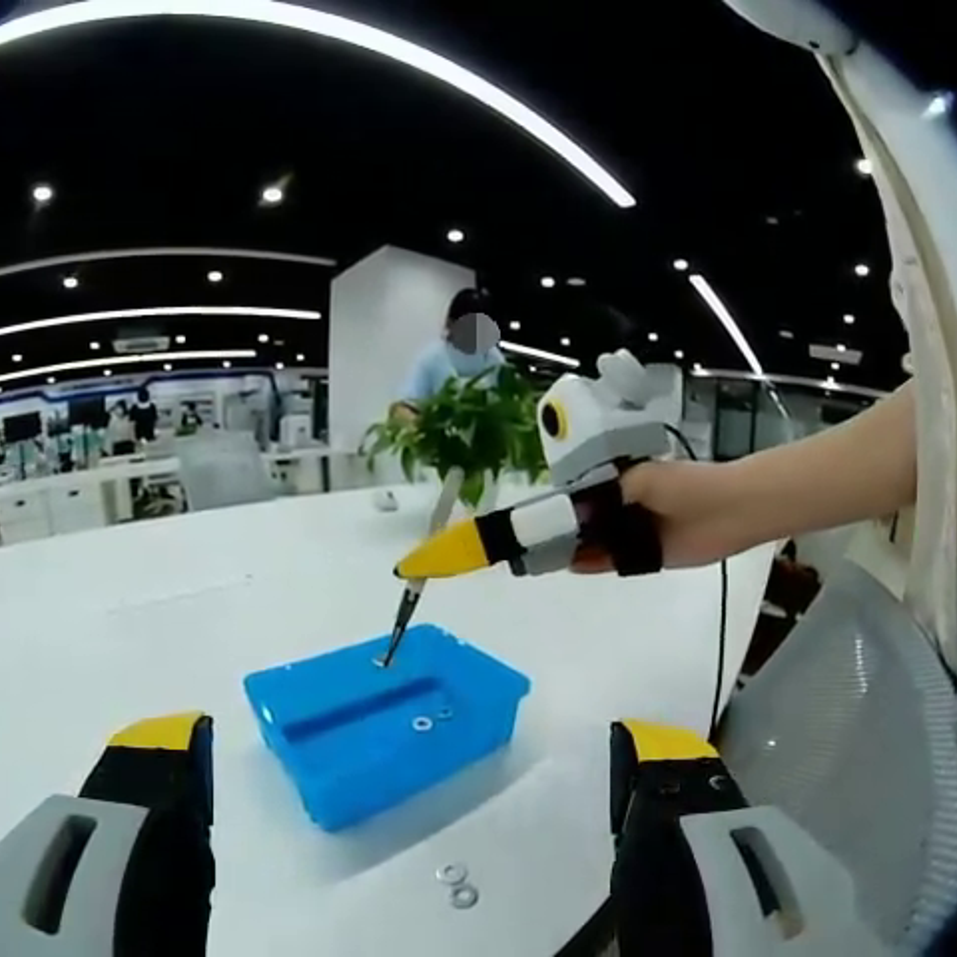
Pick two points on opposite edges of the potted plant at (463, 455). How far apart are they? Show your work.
Physical size ≈ 21.4 cm
Edges: (436, 395), (481, 495)
Size in pixels = sqrt((481 - 436)^2 + (495 - 395)^2) = 110 px
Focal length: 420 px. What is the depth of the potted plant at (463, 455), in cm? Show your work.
Depth = focal length * physical size / size in pixels = 420 * 21.4 / 110 = 81.7 cm
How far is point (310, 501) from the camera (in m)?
1.159
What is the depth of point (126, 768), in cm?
6.4
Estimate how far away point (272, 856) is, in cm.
17.0
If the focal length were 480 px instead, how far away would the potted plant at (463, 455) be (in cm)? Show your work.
Depth = focal length * physical size / size in pixels = 480 * 21.4 / 110 = 93.4 cm
